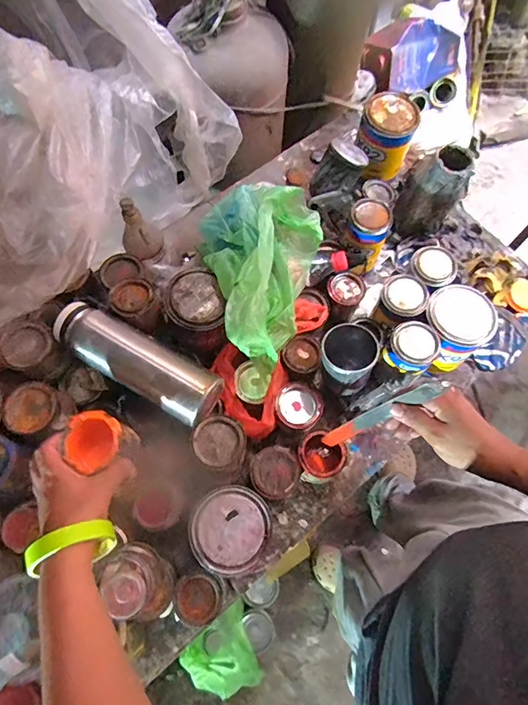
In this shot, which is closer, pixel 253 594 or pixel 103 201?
pixel 103 201

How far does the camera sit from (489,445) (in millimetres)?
461

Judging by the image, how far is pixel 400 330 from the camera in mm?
646

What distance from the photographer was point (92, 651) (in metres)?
0.36

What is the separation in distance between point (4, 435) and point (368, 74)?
4.282ft

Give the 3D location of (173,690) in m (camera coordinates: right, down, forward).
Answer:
(-0.249, 0.927, 1.177)

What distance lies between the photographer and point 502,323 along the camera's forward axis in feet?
2.54

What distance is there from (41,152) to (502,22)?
2242 millimetres

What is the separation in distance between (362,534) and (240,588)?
817 mm

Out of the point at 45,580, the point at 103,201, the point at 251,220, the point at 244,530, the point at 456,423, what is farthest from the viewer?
the point at 103,201

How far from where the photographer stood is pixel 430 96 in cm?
132.9

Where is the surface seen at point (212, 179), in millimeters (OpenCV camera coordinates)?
(-111, -376, 930)

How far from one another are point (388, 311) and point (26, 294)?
559mm

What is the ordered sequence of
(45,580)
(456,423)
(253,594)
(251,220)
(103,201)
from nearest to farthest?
1. (45,580)
2. (456,423)
3. (251,220)
4. (103,201)
5. (253,594)

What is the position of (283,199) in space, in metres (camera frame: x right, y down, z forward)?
(0.030, -0.233, 0.650)

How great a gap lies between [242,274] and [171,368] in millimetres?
163

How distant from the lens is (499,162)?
1922 millimetres

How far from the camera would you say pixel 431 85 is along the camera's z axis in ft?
4.35

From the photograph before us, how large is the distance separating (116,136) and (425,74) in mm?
1047

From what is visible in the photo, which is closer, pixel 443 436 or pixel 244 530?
pixel 443 436

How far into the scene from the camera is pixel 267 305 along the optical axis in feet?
2.07

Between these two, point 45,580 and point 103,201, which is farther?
point 103,201

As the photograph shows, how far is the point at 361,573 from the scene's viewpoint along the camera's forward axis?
0.62 m
